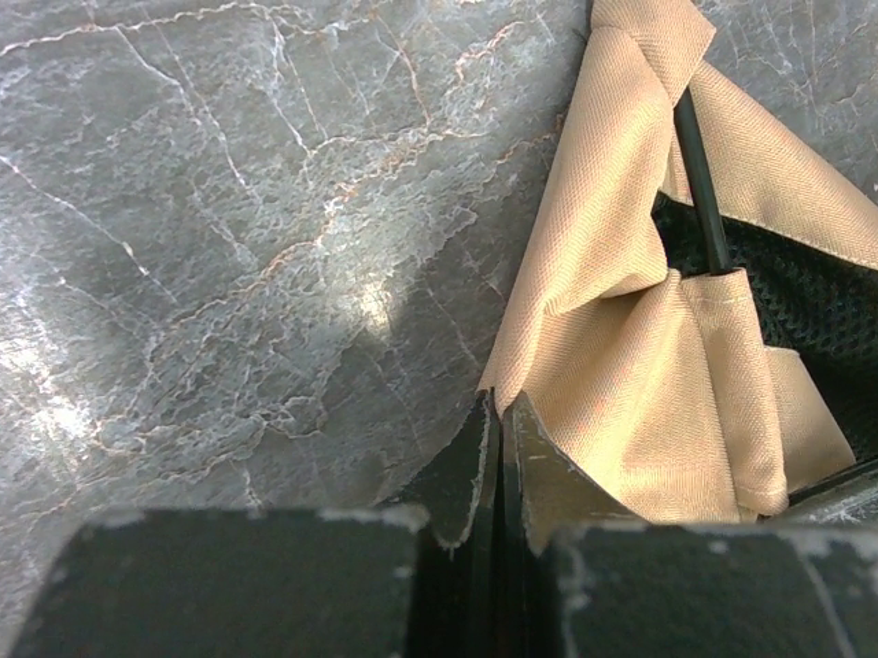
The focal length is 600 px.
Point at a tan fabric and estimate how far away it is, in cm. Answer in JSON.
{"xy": [683, 410], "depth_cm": 16.7}
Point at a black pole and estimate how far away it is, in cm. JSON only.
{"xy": [692, 150], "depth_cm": 16.6}
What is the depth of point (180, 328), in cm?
12.3
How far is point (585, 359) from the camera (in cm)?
16.0
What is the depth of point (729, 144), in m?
0.172
